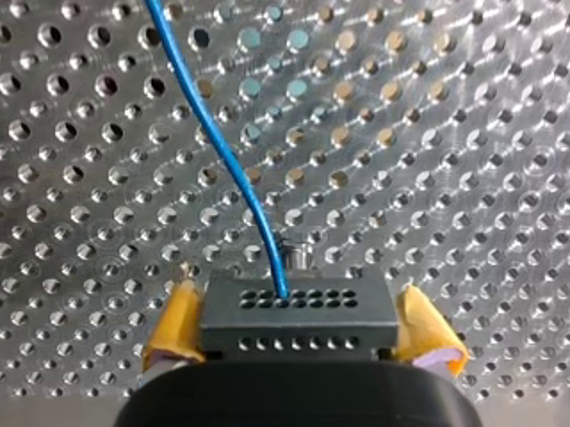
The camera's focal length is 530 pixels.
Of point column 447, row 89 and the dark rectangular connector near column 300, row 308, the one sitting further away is point column 447, row 89.
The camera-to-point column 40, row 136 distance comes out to 9.4 inches.
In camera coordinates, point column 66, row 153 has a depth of 9.5 inches.
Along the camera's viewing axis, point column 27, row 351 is 11.5 inches out.
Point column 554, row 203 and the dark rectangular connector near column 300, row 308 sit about 7.5 inches from each other.
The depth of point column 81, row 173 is 9.9 inches.
